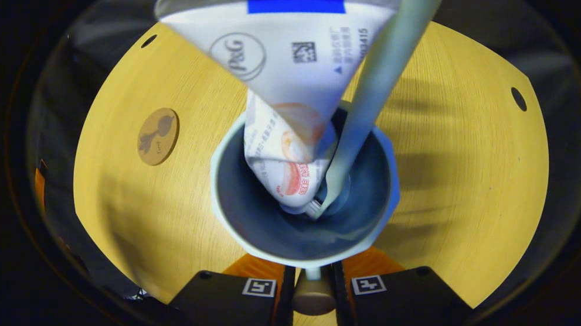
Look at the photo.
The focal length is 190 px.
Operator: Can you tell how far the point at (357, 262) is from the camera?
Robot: It's roughly 0.087 metres from the lens.
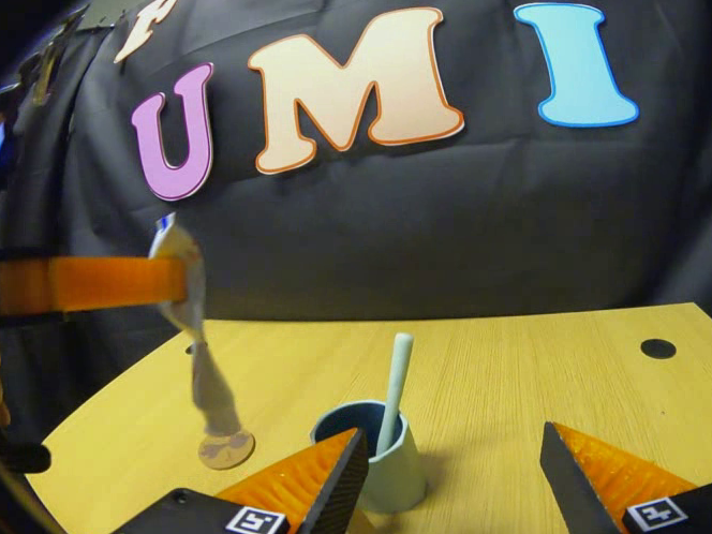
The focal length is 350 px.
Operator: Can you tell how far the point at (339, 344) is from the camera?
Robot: It's roughly 0.597 metres from the lens.
